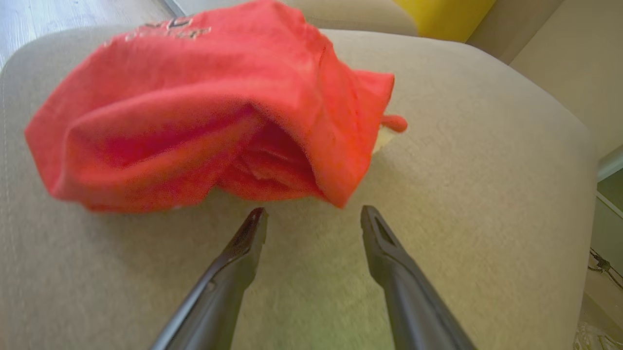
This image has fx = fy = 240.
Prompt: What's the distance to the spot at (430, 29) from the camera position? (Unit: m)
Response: 0.778 metres

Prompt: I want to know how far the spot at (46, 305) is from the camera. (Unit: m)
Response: 0.101 metres

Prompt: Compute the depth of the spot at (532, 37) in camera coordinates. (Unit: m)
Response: 0.826 metres

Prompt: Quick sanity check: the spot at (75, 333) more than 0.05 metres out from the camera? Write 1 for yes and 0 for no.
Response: 1

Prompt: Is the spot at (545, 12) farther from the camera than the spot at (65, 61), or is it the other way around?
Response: the spot at (545, 12)

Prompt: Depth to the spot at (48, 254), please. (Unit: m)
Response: 0.113 metres

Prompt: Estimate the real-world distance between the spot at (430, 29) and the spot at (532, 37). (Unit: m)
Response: 0.411 metres

